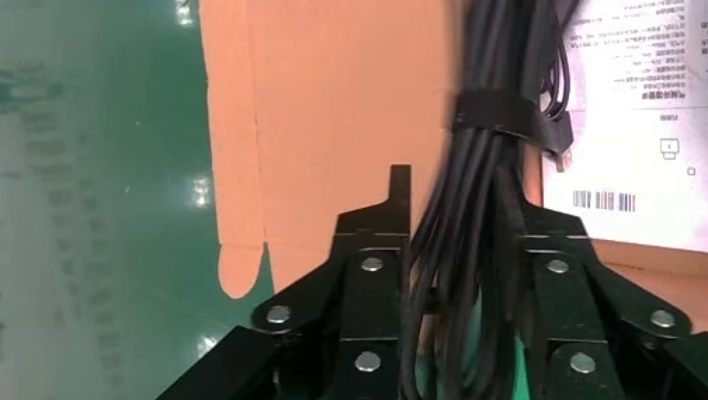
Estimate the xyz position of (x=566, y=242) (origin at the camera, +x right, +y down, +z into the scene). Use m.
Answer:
(0.047, 0.009, 0.130)

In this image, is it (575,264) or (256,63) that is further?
(256,63)

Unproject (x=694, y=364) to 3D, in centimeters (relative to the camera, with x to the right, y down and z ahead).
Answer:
(5.3, 2.6, 9.0)

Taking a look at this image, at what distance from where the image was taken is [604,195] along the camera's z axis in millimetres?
293

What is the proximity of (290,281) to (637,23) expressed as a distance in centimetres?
25.9

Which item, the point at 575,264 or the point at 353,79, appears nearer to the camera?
the point at 575,264

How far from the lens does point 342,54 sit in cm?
35.7

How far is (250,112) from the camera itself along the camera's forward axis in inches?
16.49

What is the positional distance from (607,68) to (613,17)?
0.02 m

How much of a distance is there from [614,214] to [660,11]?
9.8 centimetres

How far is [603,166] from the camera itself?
291 millimetres

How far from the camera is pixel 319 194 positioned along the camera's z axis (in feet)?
1.25

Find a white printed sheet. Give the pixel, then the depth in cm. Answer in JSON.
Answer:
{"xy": [694, 156], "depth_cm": 25.8}

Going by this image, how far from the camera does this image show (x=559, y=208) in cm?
31.4

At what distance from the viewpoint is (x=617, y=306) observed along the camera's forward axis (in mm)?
107

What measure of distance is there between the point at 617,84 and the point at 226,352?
242mm

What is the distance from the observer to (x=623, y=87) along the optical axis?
276 millimetres

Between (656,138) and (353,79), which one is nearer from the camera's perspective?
(656,138)

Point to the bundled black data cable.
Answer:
[482, 185]
